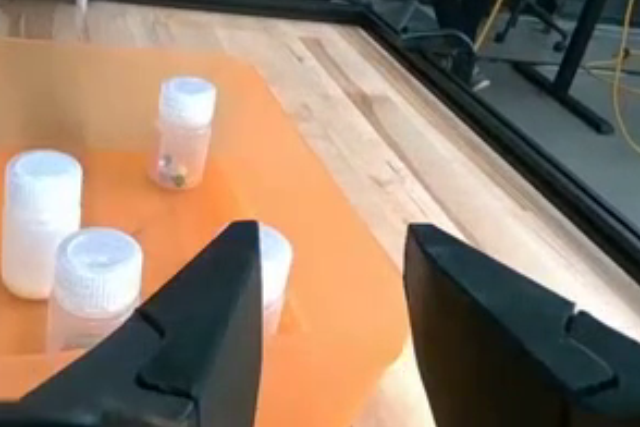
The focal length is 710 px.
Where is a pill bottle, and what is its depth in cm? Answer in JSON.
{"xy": [42, 184], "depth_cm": 29.4}
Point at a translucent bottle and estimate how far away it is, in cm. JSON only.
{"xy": [188, 92], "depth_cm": 40.6}
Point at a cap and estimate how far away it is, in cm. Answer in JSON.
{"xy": [96, 290], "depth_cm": 24.9}
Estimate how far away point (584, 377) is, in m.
0.06
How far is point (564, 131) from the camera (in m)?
2.87
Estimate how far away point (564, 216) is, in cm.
49.3
